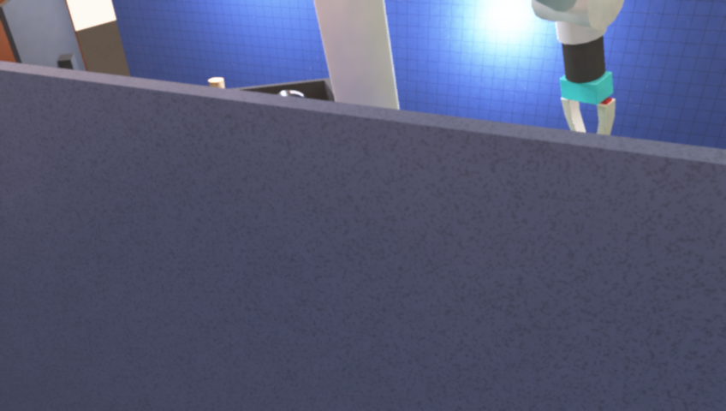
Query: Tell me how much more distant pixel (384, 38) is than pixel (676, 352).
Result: ~26.6 cm
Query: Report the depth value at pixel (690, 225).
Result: ~29.2 cm
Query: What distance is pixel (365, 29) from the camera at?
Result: ~57.6 cm
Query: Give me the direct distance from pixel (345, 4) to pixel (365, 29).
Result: ~3.4 cm
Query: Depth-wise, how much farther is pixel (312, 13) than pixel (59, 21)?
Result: ~26.1 cm
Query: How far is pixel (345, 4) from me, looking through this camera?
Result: ~55.8 cm
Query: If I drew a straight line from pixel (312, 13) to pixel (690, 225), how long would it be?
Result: ~131.9 cm
